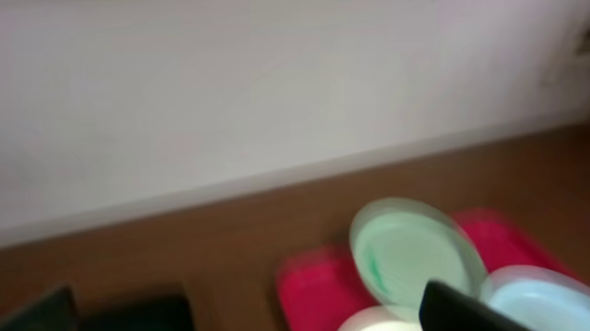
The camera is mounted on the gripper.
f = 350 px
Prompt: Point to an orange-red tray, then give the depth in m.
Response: (x=303, y=295), 0.50 m

